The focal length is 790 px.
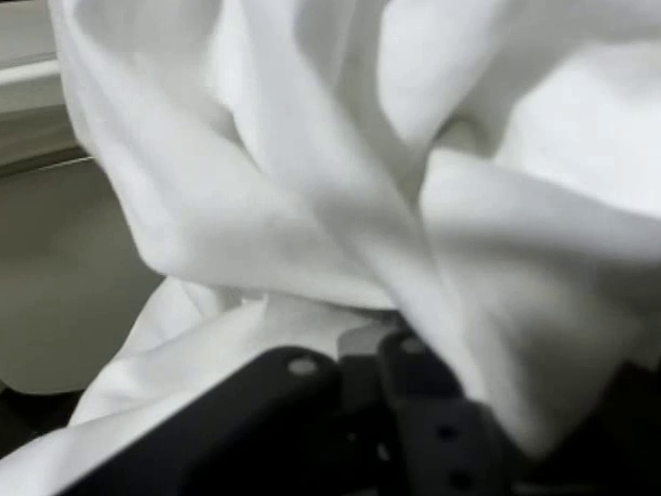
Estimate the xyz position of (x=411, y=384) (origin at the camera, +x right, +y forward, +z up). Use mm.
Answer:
(12, 120, -20)

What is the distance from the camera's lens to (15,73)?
0.278 metres

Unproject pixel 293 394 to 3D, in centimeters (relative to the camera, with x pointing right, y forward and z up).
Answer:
(-0.5, 11.7, -2.1)

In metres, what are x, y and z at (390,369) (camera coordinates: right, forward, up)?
(0.009, 0.124, -0.019)

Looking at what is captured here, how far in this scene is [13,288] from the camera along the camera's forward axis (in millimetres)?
458

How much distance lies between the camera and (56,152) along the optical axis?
35.0 cm

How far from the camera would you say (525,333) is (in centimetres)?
12.3

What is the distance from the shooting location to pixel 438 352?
0.128 metres

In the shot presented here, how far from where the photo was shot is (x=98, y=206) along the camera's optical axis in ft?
1.318

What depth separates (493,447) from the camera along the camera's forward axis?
0.316 feet

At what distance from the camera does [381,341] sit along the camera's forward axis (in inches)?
5.22

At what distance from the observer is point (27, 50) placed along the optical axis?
293mm
